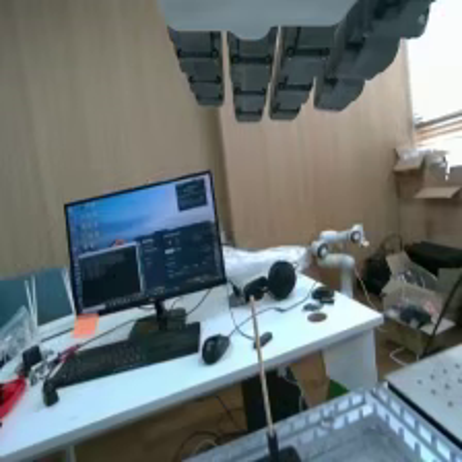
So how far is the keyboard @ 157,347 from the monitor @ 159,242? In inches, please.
Looks like 12 in.
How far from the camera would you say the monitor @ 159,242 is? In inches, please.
I'd estimate 41 in.
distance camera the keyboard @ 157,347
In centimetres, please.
Somewhere near 87 cm.
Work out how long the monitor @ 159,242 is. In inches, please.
Around 21 in, longest side.
